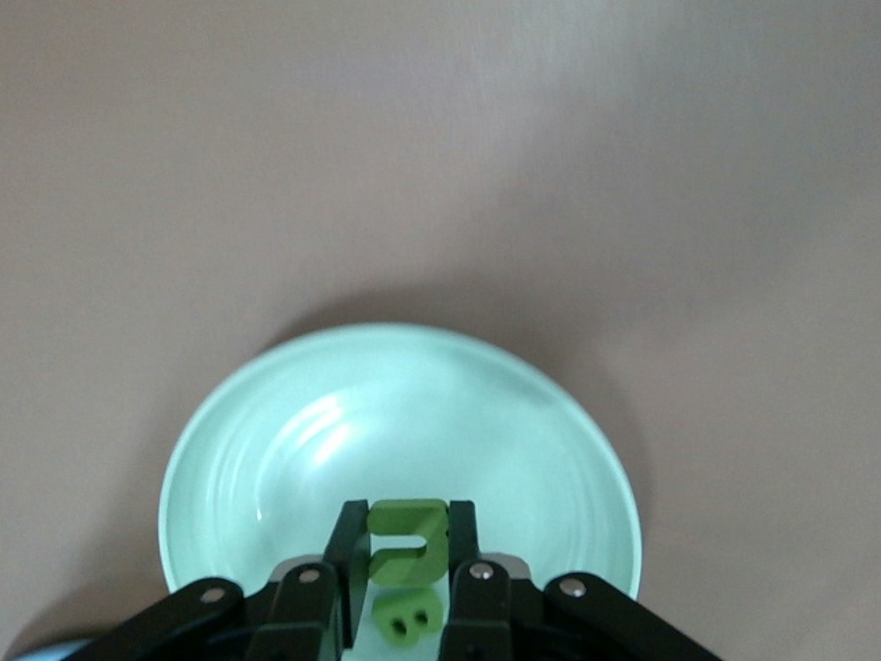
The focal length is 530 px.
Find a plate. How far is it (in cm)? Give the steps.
Location: (372, 412)
Edges: (171, 457), (619, 460)
Apparent span = √((619 - 171)² + (460 - 457)²) = 448 px
Physical span ≈ 17.5 cm
Depth = focal length × physical span / apparent span = 530 × 17.5 / 448 = 20.7 cm
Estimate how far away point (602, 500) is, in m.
0.22
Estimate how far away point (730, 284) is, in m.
0.21
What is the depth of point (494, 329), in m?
0.22
